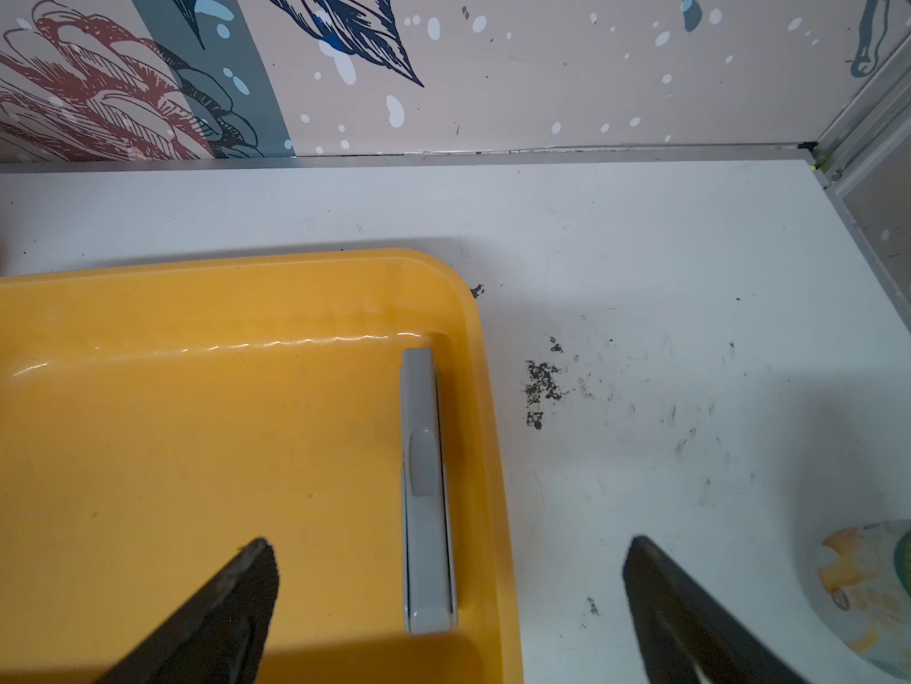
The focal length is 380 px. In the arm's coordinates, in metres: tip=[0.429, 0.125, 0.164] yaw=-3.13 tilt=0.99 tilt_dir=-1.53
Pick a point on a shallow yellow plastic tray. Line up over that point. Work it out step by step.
Shallow yellow plastic tray: pixel (147, 416)
Going straight down, the gripper lands at: (460, 568)
Offset right in the image ≈ -0.213 m
Offset up in the image ≈ 0.082 m
Image right, in the arm's axes = (cos(yaw), sin(yaw)) = (cos(-3.13), sin(-3.13)) = (-1.000, -0.012)
Image up, in the arm's axes = (-sin(yaw), cos(yaw)) = (0.012, -1.000)
Move = offset right × image right + offset up × image up = -0.213 × (-1.000, -0.012) + 0.082 × (0.012, -1.000) = (0.214, -0.079) m
Goal = tip + move = (0.429, 0.125) + (0.214, -0.079) = (0.643, 0.046) m
Length of the move = √(0.214² + (-0.079)²) = 0.228 m
Lined up before the move (within 0.02 m)? 0.228 ≥ 0.02, so no
